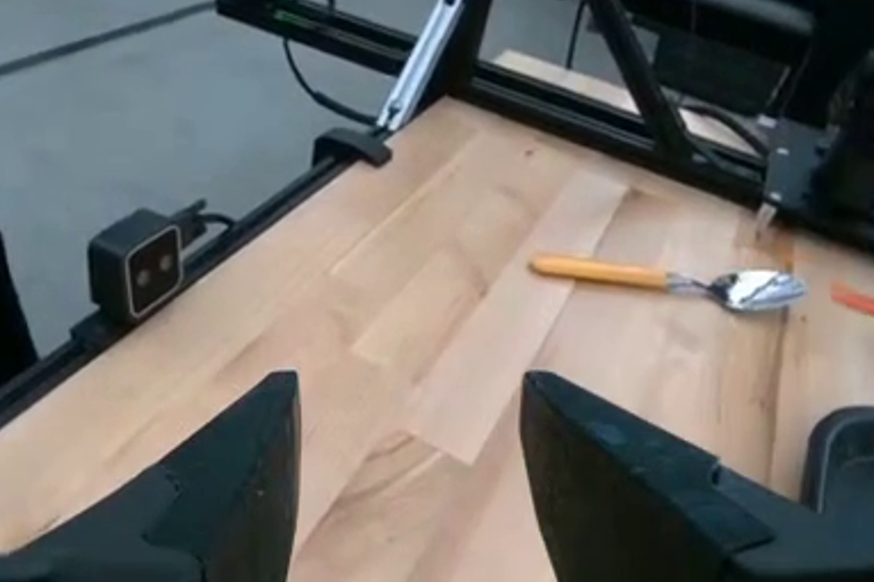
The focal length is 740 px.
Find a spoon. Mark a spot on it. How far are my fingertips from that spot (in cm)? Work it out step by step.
Where the fingertips would meet: at (421, 397), depth ≈ 10.9 cm
Spoon: at (749, 291), depth ≈ 52.0 cm
Forward = object depth - fingertip depth = 52.0 - 10.9 = 41.1 cm
Right of the fingertips ≈ 27.2 cm
Down from the fingertips ≈ -0.5 cm
Total distance = √(forward² + right² + down²) = √(41.1² + 27.2² + (-0.5)²) = 49.3 cm
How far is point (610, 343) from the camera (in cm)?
46.8
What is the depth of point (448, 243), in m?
0.530
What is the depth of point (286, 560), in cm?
9.4
